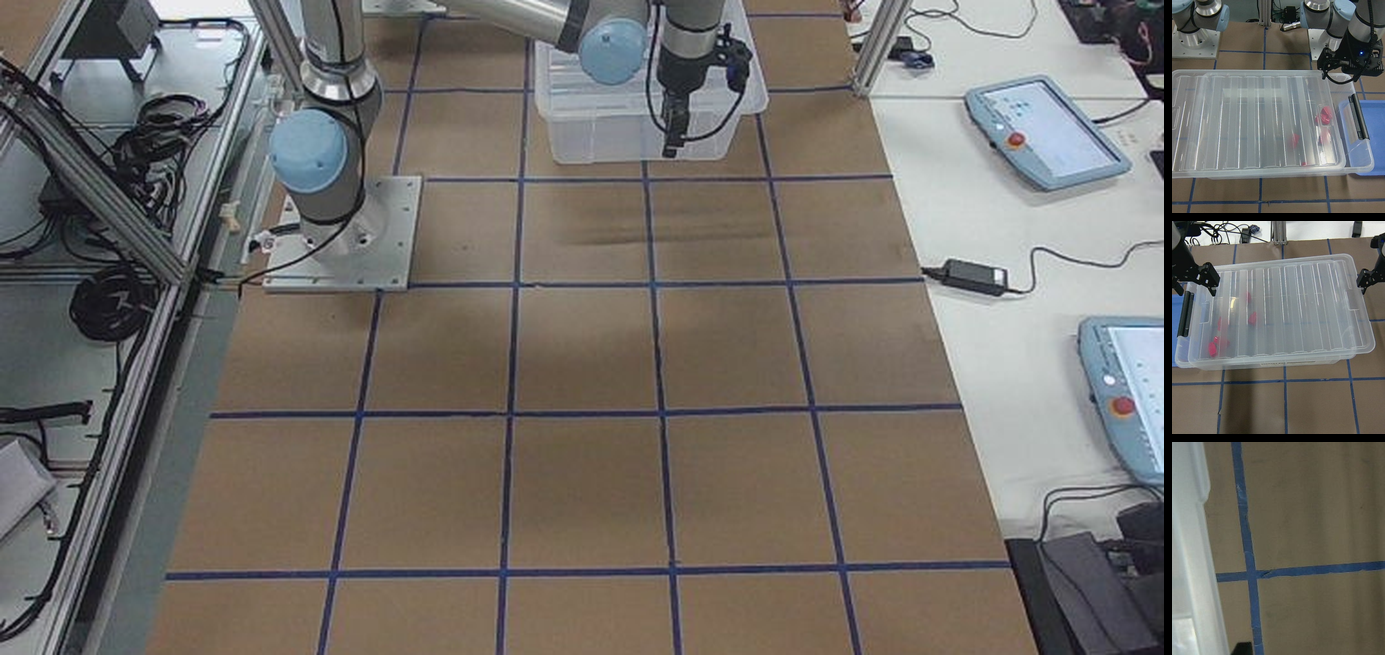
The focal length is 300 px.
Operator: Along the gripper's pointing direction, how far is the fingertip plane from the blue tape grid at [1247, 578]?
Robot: 16.7cm
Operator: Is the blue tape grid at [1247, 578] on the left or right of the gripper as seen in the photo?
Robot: left
